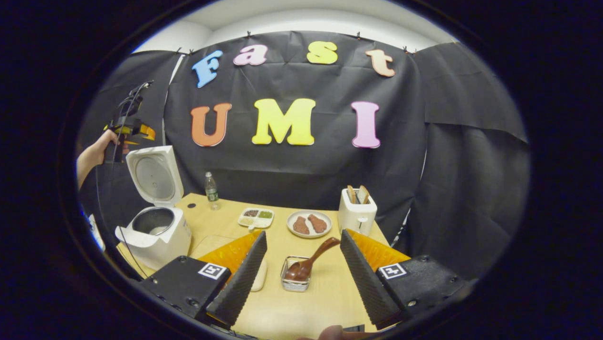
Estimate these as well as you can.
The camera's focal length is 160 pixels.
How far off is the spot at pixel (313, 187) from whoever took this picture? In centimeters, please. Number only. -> 86.7
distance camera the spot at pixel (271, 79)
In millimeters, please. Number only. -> 761
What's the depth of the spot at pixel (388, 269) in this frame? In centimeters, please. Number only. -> 5.8
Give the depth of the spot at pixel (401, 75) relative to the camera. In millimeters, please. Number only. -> 681
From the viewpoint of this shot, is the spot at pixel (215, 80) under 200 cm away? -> yes
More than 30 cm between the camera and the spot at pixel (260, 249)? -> no
